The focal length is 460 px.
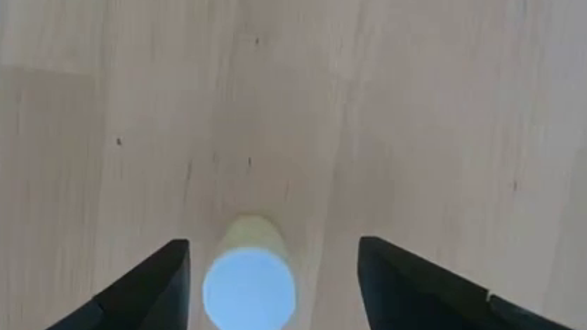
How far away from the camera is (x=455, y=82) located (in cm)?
18.6

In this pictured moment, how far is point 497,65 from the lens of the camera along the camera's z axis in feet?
0.613

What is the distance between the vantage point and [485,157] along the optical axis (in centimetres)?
18.9

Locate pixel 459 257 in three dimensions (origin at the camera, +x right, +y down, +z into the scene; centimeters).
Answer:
(6.6, 3.7, 19.2)

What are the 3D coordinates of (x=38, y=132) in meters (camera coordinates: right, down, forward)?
(-0.105, -0.014, 0.177)

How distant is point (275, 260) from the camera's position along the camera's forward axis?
0.124m

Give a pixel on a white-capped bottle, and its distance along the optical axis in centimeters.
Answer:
(250, 292), 12.4 centimeters

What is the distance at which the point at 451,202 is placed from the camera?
0.624 feet

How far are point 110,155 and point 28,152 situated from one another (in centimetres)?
3.5

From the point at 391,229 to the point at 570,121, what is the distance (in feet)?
0.260

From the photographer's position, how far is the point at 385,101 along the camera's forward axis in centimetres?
18.5

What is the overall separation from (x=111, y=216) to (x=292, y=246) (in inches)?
2.99

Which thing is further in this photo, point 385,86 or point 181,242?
point 385,86

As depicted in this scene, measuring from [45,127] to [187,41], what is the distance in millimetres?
68

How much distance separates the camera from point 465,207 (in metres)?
0.191

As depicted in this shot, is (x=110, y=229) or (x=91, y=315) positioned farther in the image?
(x=110, y=229)

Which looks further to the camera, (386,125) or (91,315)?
(386,125)

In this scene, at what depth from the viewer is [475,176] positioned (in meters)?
0.190
